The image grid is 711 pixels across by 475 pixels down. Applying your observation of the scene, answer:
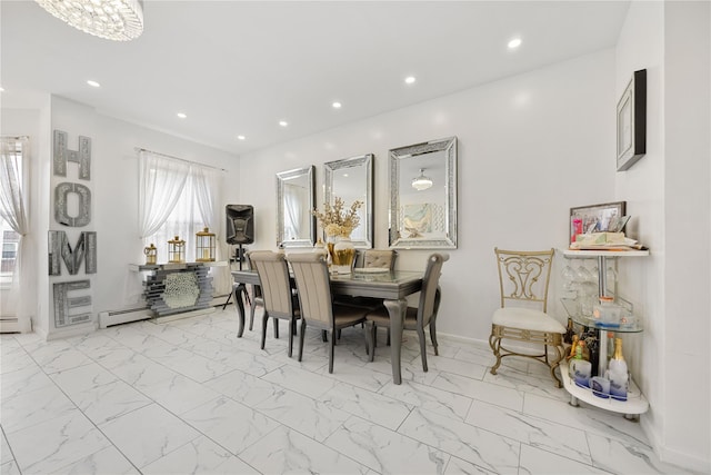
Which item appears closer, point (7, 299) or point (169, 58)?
point (169, 58)

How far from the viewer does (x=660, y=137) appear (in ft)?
4.73

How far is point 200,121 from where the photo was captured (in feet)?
12.8

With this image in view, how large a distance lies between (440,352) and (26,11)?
171 inches

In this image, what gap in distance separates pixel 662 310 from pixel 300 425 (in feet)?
6.66

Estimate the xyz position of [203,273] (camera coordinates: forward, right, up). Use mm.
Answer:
(4402, -2436, -571)

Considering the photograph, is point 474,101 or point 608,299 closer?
point 608,299

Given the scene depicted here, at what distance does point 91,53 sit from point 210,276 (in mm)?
3143

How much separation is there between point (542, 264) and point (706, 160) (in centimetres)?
141

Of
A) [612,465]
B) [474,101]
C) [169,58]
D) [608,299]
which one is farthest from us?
[474,101]

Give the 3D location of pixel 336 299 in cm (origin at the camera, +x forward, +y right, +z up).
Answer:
(341, -24, -77)

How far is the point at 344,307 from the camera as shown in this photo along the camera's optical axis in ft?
8.87

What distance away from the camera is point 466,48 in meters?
2.41

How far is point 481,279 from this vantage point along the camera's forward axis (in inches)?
115

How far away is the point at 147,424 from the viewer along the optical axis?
164 cm

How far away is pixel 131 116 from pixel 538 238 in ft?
17.1

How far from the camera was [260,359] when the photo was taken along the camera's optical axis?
8.41 ft

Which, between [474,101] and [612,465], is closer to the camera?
[612,465]

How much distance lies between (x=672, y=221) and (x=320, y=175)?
367cm

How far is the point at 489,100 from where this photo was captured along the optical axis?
292 cm

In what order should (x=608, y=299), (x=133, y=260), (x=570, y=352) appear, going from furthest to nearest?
1. (x=133, y=260)
2. (x=570, y=352)
3. (x=608, y=299)

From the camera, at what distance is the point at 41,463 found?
1.35 m

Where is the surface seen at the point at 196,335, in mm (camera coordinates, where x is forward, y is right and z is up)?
(3266, -1899, -1165)
